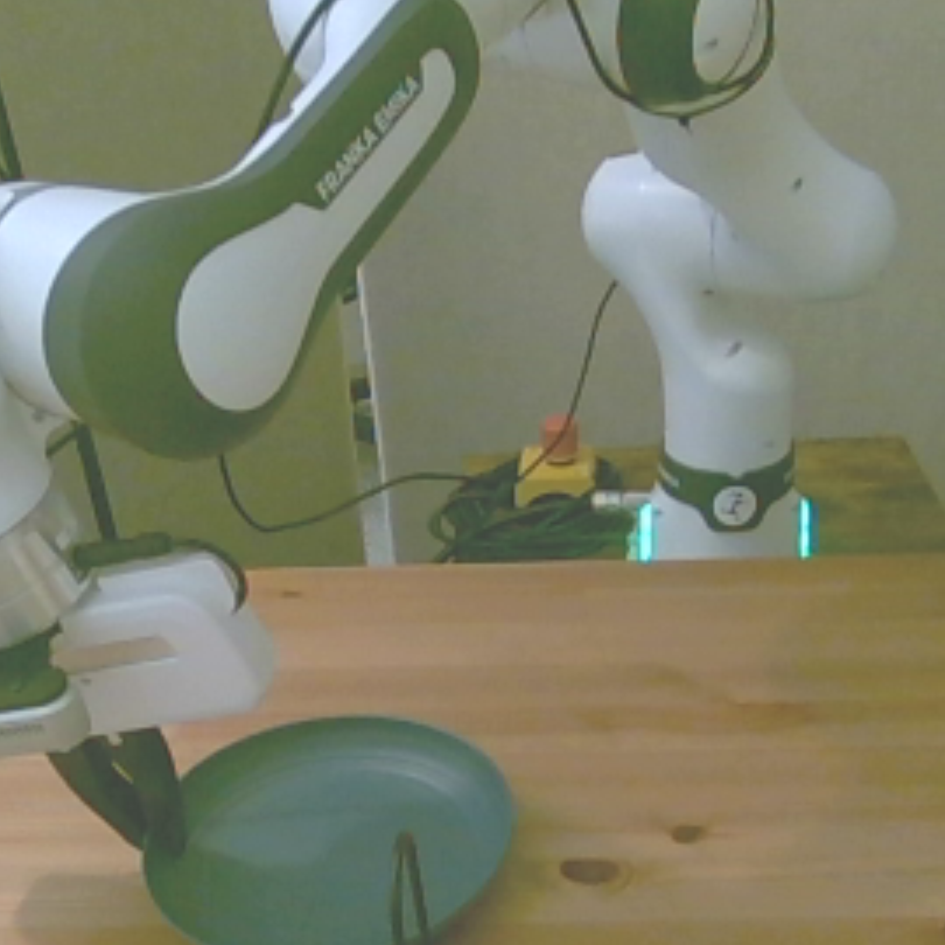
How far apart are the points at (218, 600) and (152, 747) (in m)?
0.12
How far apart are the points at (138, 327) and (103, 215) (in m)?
0.06
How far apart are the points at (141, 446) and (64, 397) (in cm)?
3.8
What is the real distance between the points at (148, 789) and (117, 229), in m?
0.29
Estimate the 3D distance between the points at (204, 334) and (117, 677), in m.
0.19
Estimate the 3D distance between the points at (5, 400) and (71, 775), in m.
0.20
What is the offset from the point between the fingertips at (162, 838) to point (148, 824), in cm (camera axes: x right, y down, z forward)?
-0.1, -1.0, -2.4
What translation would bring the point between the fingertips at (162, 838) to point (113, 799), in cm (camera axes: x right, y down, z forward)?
-1.5, -2.4, -3.5
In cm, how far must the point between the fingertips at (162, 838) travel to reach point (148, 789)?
5.2
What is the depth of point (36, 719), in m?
0.64
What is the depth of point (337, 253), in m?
0.56
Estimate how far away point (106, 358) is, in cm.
49.7
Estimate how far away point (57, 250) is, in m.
0.51
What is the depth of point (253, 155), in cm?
54.0
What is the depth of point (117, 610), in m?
0.59
